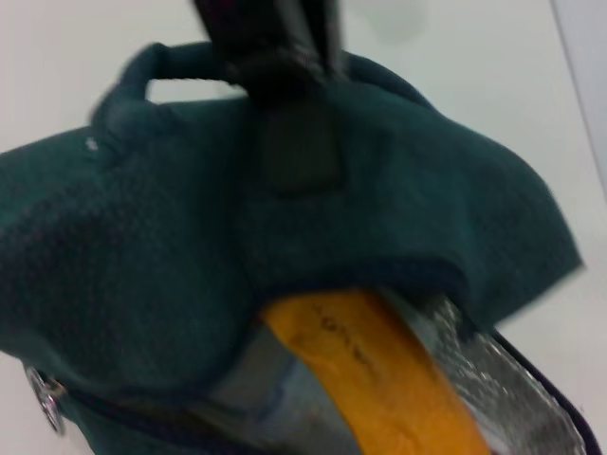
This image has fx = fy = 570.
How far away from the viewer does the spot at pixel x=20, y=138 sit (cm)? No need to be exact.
37 cm
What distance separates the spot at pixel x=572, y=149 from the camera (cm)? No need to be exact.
47 cm
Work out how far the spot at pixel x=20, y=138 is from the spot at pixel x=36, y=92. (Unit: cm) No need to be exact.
4 cm
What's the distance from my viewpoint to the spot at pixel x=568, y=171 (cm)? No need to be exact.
46 cm
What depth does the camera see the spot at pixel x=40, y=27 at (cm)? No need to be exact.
41 cm
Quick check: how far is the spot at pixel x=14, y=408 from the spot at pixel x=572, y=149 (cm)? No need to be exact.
43 cm
